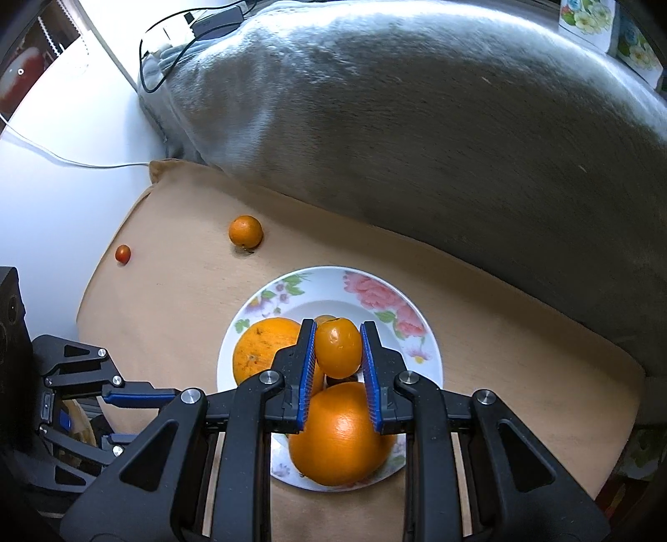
What's the depth of the spot at pixel (179, 173) in this frame in centimeters? Number only. -> 38.9
camera distance: the spot at pixel (129, 215) less than the spot at pixel (538, 165)? Write 1 for yes and 0 for no. -> 0
distance from the spot at pixel (129, 215) to the spot at pixel (179, 173) in centimeters? Number only. -> 14.8
which is nearer, the spot at pixel (281, 221) or the spot at pixel (138, 273) -> spot at pixel (281, 221)
Can you tell how far the spot at pixel (153, 85) is from the camera in centimeters? Number only. -> 18.5
How far back from the lens is the spot at pixel (383, 119) in centimeters? Number only. -> 11.4
